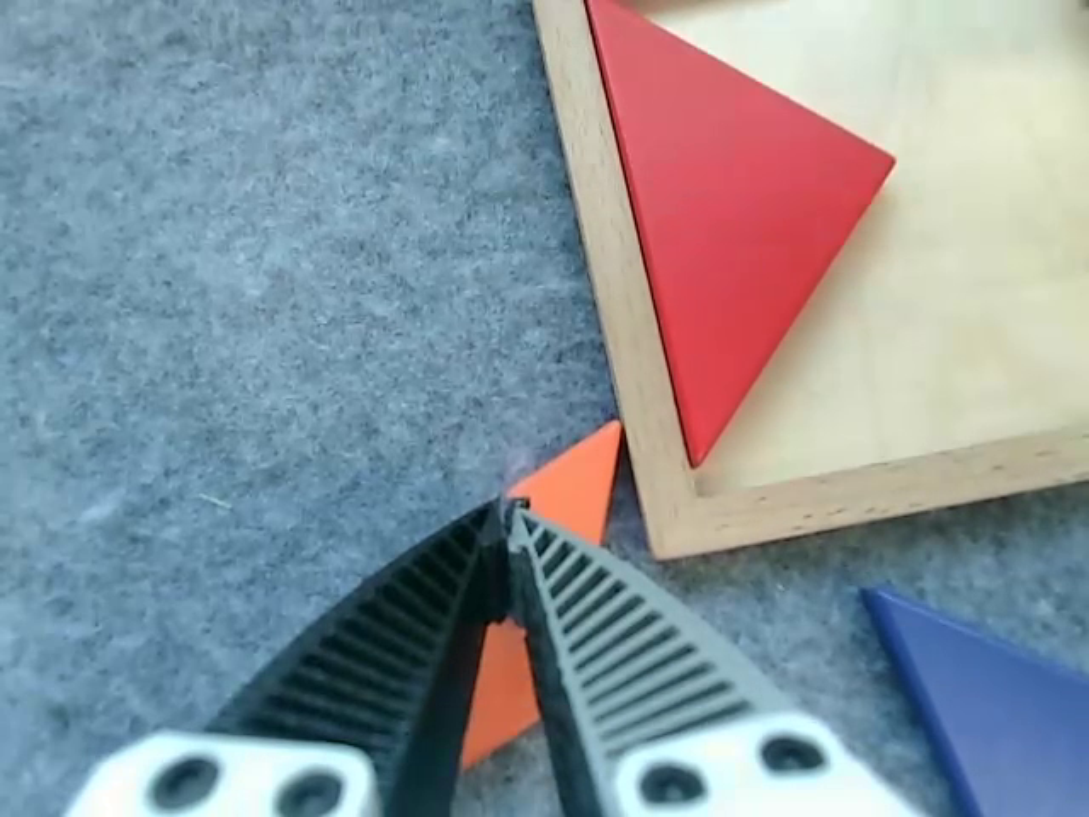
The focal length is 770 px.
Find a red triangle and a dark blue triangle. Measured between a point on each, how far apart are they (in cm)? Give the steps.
Red triangle: pixel (751, 188), depth ~ 14.1 cm
Dark blue triangle: pixel (1004, 714), depth ~ 12.5 cm
Offset in the image plane ~ 9.7 cm
Depth offset = 14.1 - 12.5 = 1.6 cm
Total distance = sqrt(offset in the image plane**2 + depth offset**2) = sqrt(9.7**2 + 1.6**2) = 9.8 cm
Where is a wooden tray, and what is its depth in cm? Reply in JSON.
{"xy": [928, 378], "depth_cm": 14.1}
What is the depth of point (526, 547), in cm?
11.3
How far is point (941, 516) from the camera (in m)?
0.14
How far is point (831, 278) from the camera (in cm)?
14.5
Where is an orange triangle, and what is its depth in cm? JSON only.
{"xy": [569, 492], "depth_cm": 13.5}
